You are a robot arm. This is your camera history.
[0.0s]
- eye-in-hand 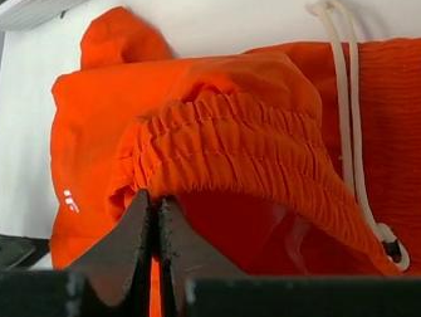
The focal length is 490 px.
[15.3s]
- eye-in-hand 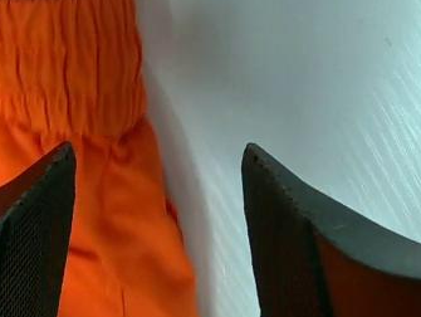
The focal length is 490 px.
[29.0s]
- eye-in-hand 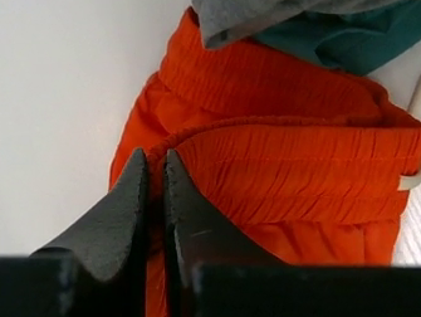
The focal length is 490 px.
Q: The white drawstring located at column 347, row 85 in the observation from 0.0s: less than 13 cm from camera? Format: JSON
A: {"result": false}
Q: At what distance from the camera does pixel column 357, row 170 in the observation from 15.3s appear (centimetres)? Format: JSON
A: {"result_cm": 20}
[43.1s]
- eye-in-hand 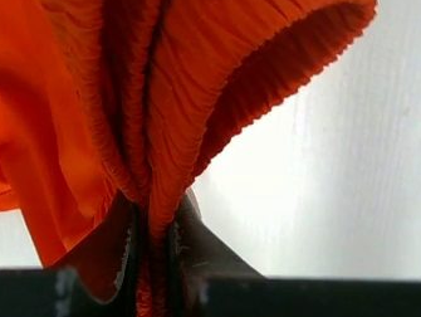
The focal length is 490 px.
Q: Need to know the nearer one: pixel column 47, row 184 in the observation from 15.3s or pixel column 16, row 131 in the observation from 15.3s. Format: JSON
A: {"result": "pixel column 47, row 184 in the observation from 15.3s"}
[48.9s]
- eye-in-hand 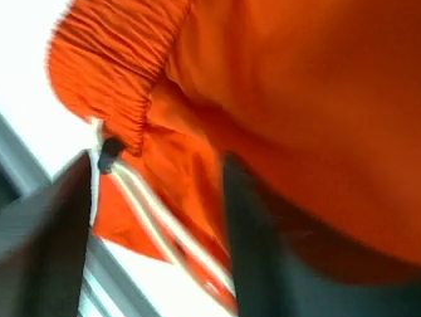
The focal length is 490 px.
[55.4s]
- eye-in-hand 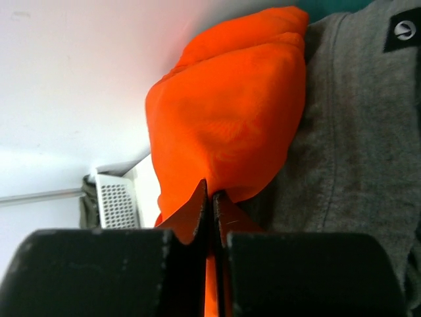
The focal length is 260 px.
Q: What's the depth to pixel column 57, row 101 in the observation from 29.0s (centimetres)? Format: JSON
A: {"result_cm": 43}
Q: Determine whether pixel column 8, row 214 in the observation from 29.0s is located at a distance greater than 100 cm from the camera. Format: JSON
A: {"result": false}
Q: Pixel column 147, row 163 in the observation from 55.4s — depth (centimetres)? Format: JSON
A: {"result_cm": 64}
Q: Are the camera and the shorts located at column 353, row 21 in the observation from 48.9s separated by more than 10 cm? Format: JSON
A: {"result": true}
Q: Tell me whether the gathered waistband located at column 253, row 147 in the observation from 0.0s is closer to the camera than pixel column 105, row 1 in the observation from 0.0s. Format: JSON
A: {"result": true}
